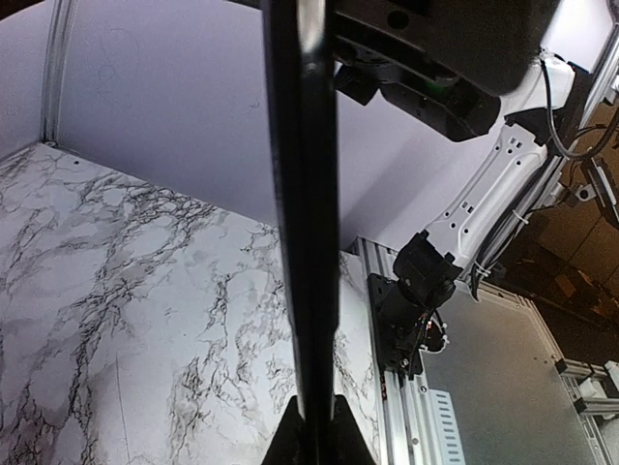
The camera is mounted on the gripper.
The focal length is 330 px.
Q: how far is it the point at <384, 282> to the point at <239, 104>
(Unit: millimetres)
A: 402
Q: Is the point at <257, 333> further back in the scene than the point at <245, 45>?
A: No
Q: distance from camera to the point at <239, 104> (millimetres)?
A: 528
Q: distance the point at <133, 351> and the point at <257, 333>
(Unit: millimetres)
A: 147
